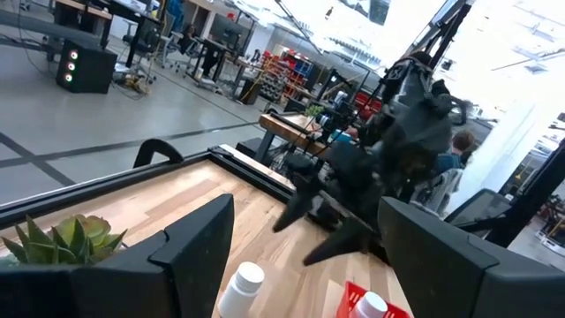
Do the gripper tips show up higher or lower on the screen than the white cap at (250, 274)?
higher
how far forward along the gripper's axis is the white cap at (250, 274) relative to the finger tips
approximately 19.3 cm
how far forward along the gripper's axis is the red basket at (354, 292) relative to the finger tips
approximately 26.2 cm
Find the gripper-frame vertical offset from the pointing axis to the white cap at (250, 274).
20.1 cm down
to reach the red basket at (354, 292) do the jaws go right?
yes
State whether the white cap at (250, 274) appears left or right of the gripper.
left
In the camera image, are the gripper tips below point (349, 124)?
yes
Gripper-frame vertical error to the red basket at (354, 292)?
29.9 cm down
